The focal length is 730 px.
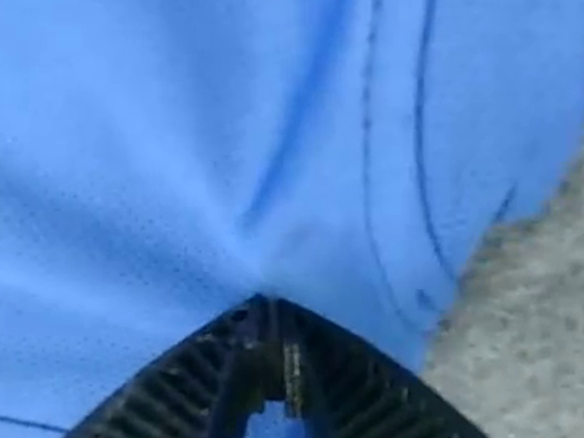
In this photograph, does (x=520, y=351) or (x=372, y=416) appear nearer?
(x=372, y=416)

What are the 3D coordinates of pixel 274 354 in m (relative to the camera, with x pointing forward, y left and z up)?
(0.118, 0.003, -0.022)

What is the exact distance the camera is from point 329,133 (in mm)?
111

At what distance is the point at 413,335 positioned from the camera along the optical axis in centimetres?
12.1

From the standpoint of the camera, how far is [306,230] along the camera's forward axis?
116mm

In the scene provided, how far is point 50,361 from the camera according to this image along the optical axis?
0.13 meters

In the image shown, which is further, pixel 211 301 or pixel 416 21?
pixel 211 301

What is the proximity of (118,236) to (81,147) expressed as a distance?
1.6cm

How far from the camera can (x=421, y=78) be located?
0.345 feet

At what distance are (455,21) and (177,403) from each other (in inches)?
2.57

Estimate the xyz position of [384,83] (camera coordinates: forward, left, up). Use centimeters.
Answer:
(10.6, -1.3, 2.0)

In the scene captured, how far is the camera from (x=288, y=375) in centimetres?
11.9

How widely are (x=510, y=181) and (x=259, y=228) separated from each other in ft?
0.13

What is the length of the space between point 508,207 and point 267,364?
4.5 centimetres

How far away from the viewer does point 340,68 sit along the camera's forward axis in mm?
107

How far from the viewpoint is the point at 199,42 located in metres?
0.11

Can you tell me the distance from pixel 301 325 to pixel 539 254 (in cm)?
3.9

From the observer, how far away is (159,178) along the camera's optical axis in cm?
11.8

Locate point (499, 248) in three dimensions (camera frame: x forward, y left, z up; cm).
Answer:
(11.2, -3.2, -0.4)

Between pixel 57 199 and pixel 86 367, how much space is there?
32 millimetres
